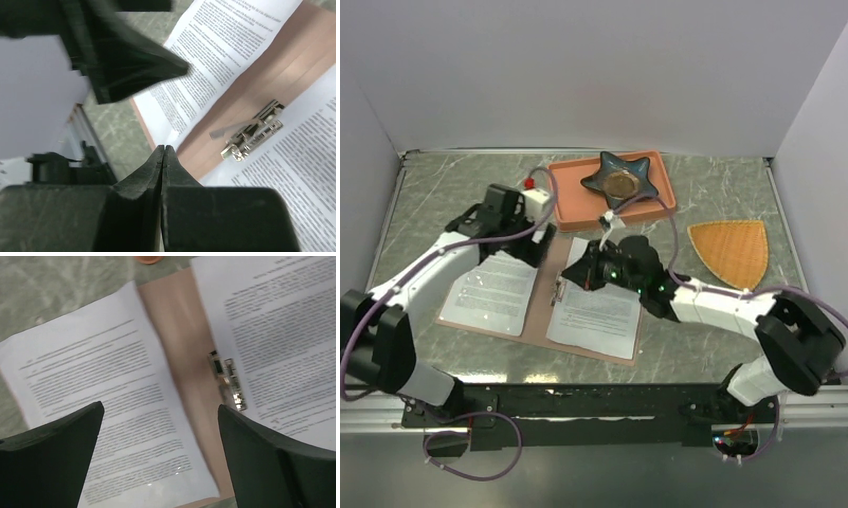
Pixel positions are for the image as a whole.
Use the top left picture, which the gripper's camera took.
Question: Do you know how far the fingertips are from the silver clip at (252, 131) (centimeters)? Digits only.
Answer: 15.1

